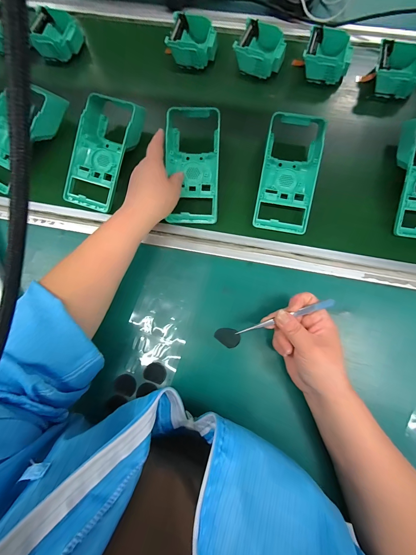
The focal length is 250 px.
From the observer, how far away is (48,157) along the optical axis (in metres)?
0.469

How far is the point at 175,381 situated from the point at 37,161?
0.436 metres

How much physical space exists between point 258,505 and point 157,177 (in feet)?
1.182

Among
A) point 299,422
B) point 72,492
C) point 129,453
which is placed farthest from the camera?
point 299,422

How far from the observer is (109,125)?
0.445 metres

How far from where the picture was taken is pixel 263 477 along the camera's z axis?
0.670 feet

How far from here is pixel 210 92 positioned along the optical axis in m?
0.464

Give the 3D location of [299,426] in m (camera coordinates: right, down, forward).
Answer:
(0.120, 0.193, 0.332)

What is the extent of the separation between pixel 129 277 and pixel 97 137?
0.252 meters

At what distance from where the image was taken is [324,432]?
0.968ft

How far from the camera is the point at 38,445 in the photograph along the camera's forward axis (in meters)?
0.221

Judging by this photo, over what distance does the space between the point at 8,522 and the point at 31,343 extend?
13.0 cm

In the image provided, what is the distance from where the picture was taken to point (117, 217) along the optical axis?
12.55 inches

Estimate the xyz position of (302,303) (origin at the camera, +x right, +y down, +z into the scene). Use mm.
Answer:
(111, 30, 301)

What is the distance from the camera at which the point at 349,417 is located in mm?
267

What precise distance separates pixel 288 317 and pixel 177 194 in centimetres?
22.5

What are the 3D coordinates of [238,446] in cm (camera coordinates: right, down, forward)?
(2.5, 13.7, 20.8)

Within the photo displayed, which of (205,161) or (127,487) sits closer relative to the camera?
(127,487)

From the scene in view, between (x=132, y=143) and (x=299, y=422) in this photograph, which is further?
(x=132, y=143)

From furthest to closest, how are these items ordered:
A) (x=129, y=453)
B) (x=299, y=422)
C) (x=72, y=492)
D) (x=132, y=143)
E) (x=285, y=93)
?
(x=285, y=93) > (x=132, y=143) > (x=299, y=422) > (x=129, y=453) > (x=72, y=492)

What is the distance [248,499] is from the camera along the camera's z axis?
0.193m

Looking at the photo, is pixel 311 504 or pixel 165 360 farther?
pixel 165 360

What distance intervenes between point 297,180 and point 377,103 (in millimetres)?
230
